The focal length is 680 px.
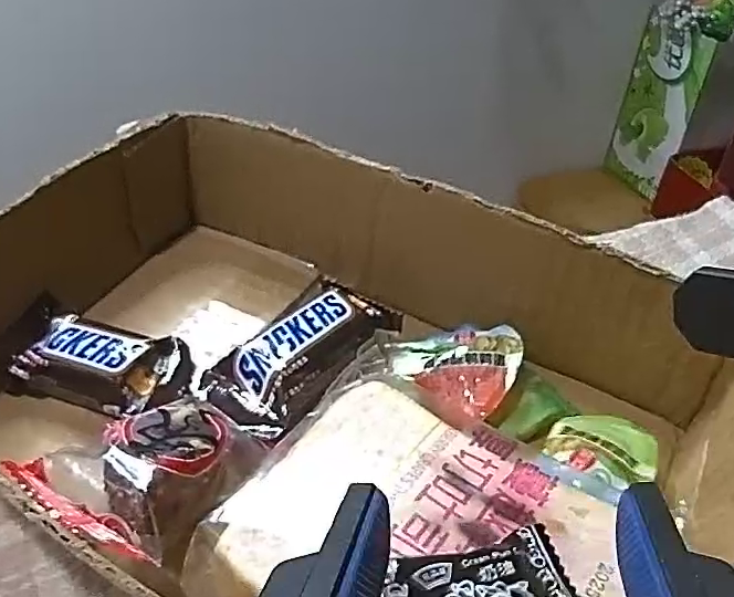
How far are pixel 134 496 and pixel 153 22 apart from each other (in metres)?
0.47

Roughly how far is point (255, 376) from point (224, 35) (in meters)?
0.43

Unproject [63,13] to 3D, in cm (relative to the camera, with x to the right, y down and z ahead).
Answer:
(-26.0, -23.1, 48.8)

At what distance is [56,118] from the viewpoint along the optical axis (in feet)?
1.77

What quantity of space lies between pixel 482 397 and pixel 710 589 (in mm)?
147

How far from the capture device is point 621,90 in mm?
804

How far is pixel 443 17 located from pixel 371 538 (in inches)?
24.56

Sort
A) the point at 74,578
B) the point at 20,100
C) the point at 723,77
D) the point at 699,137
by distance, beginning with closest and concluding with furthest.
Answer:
the point at 74,578, the point at 20,100, the point at 723,77, the point at 699,137

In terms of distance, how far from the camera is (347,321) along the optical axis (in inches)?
9.70

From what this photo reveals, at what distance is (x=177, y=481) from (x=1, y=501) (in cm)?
8.7

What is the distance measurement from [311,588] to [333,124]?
615 mm

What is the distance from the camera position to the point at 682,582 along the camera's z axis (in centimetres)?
8.0

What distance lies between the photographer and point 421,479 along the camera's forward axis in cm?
17.5

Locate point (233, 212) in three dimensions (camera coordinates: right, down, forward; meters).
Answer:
(-0.061, -0.039, 0.304)

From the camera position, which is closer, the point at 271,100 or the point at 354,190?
the point at 354,190

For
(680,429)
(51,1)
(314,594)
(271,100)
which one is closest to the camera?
(314,594)

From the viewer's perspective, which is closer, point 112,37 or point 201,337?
point 201,337

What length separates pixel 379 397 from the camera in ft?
0.67

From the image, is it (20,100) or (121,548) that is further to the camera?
(20,100)

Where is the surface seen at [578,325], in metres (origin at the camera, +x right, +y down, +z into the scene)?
(0.078, 0.010, 0.243)

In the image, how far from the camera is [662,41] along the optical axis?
0.73 meters

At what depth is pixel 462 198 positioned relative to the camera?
244 millimetres

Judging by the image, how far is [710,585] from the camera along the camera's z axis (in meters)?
0.08
